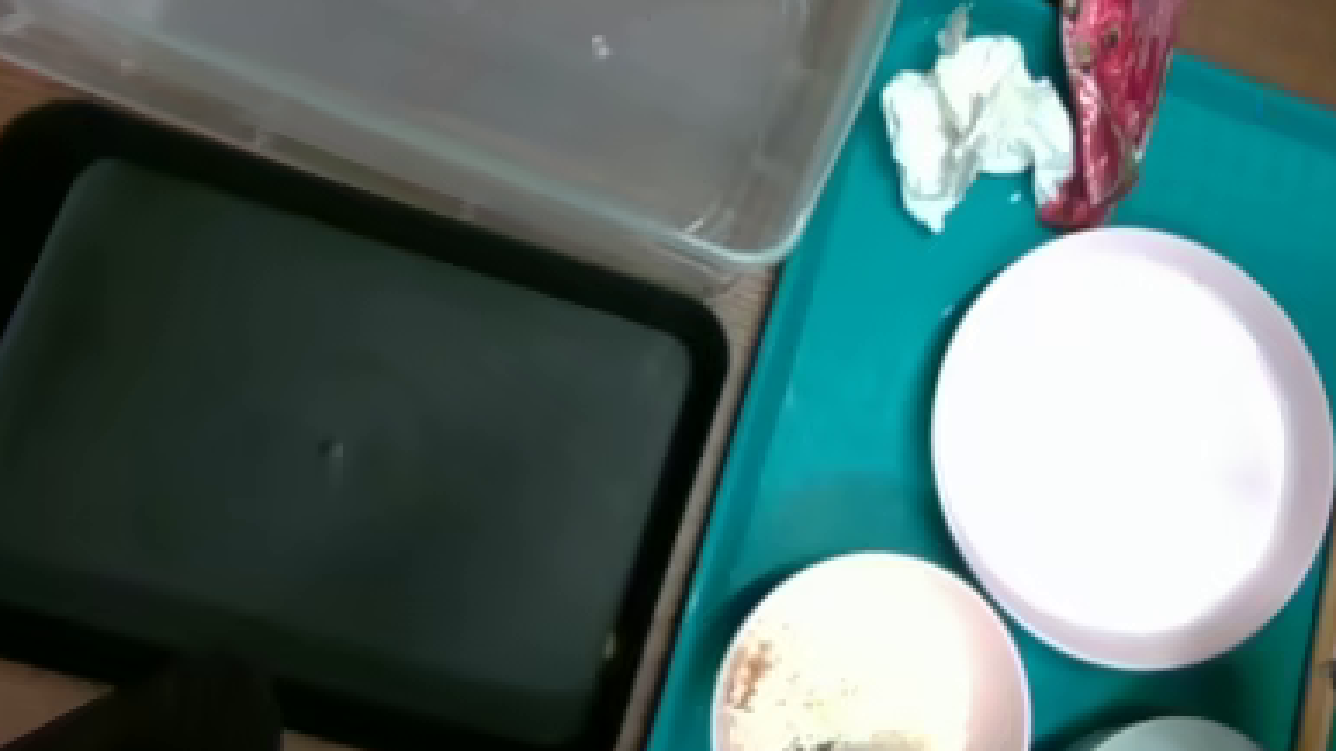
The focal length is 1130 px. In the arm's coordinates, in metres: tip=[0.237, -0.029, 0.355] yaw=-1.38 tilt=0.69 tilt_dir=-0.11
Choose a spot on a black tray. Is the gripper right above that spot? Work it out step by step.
Black tray: at (278, 423)
Going straight down, the gripper lands at: (598, 565)
Offset right in the image ~ -0.122 m
Offset up in the image ~ 0.052 m
Image right, in the arm's axes = (cos(yaw), sin(yaw)) = (cos(-1.38), sin(-1.38)) = (0.190, -0.982)
Image up, in the arm's axes = (-sin(yaw), cos(yaw)) = (0.982, 0.190)
Move = offset right * image right + offset up * image up = -0.122 * (0.190, -0.982) + 0.052 * (0.982, 0.190) = (0.028, 0.130) m
New position = tip + move = (0.237, -0.029) + (0.028, 0.130) = (0.265, 0.101) m
Distance to move = sqrt(0.028**2 + 0.130**2) = 0.133 m
Lined up (within 0.02 m)? 0.133 >= 0.02, so no
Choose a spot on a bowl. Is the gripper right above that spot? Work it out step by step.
Bowl: at (870, 666)
Going straight down, the gripper lands at: (598, 565)
Offset right in the image ~ 0.106 m
Offset up in the image ~ -0.039 m
Image right, in the arm's axes = (cos(yaw), sin(yaw)) = (cos(-1.38), sin(-1.38)) = (0.190, -0.982)
Image up, in the arm's axes = (-sin(yaw), cos(yaw)) = (0.982, 0.190)
Move = offset right * image right + offset up * image up = 0.106 * (0.190, -0.982) + (-0.039) * (0.982, 0.190) = (-0.018, -0.112) m
New position = tip + move = (0.237, -0.029) + (-0.018, -0.112) = (0.219, -0.141) m
Distance to move = sqrt((-0.018)**2 + (-0.112)**2) = 0.113 m
Lined up (within 0.02 m)? 0.113 >= 0.02, so no
